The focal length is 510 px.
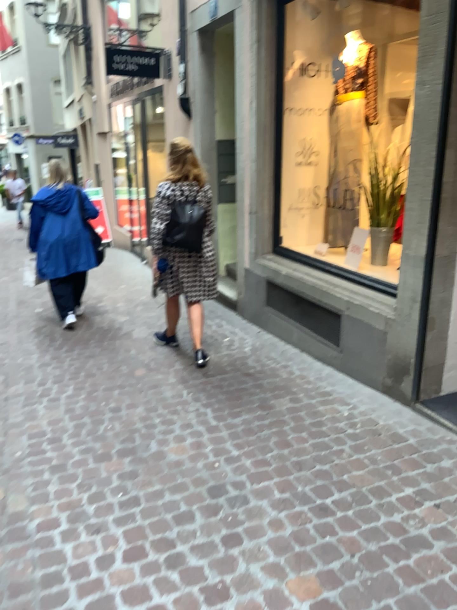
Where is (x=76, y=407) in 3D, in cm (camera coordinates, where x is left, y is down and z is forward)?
(94, 67, 316)

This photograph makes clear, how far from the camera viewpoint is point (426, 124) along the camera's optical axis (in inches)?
98.7

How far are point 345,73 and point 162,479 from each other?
3155 millimetres

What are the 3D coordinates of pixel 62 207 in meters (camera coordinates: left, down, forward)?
(1.54, -0.84, 4.73)

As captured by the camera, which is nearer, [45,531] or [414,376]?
[45,531]

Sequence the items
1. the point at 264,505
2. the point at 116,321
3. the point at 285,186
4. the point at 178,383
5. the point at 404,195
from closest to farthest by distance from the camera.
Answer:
the point at 264,505 → the point at 404,195 → the point at 178,383 → the point at 285,186 → the point at 116,321

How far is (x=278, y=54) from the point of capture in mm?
4172

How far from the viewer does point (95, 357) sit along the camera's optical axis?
13.3ft

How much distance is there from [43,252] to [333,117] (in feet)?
9.32

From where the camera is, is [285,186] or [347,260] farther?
[285,186]

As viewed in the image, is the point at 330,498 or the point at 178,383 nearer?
the point at 330,498

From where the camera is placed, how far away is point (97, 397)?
3285 mm

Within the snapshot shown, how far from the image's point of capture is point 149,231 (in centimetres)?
362

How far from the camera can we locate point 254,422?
2871 mm

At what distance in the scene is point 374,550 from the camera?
1856 mm

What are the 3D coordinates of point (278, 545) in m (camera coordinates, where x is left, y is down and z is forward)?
(-0.19, 0.92, 1.91)

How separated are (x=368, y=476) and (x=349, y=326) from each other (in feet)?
3.96

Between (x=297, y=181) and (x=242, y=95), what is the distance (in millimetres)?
875

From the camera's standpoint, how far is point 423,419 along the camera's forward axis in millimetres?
2766

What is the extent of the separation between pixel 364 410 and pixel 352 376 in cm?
47

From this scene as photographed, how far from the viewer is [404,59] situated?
4.79 m

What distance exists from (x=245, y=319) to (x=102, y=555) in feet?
9.98

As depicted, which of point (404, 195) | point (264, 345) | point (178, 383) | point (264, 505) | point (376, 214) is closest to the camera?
point (264, 505)
